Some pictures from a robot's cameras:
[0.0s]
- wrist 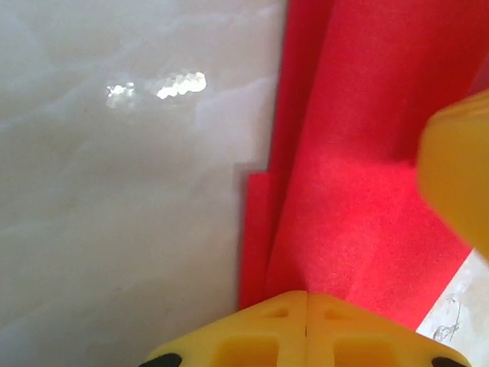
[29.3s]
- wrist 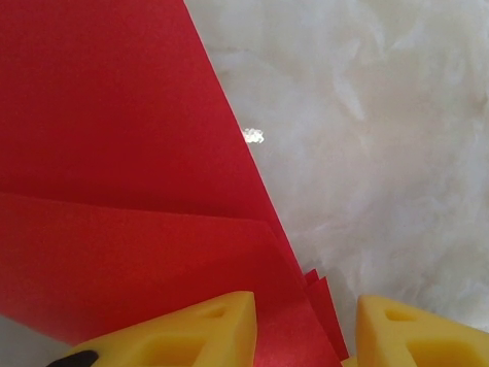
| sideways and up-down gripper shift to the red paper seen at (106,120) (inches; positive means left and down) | 1.7, -1.7 |
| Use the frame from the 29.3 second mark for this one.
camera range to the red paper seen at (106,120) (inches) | 3.3 |
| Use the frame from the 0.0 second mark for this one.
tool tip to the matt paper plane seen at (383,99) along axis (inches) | 0.9 |
